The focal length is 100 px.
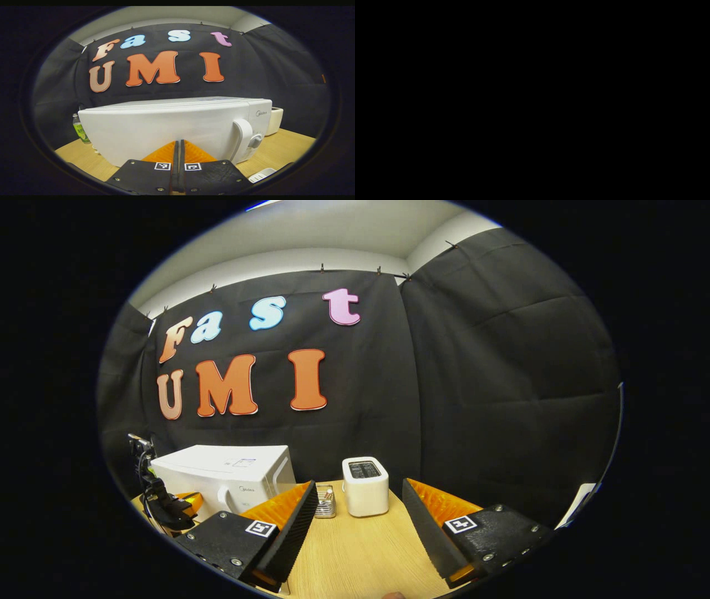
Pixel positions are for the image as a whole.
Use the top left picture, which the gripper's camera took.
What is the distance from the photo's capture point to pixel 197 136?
14.0cm

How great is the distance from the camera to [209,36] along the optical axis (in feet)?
1.936

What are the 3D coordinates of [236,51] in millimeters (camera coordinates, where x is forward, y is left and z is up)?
(608, -478, 452)

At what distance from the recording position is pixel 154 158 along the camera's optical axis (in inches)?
3.56

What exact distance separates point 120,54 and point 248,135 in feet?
2.959

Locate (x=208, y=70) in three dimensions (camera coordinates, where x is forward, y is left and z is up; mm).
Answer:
(621, -206, 227)

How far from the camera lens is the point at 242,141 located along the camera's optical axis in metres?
0.110

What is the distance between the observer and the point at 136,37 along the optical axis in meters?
0.616

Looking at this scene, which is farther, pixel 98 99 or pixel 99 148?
pixel 98 99

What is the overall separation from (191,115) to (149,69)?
603 millimetres

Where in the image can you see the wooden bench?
(288, 147)

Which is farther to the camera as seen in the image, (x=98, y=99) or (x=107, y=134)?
(x=98, y=99)

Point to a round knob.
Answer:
(256, 141)

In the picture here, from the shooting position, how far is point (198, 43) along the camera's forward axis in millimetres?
596

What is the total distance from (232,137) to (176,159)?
0.108 meters

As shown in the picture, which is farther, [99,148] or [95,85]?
[95,85]

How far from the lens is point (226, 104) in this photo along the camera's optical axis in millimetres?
134

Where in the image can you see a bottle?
(80, 129)

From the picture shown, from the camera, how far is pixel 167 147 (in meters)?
0.119
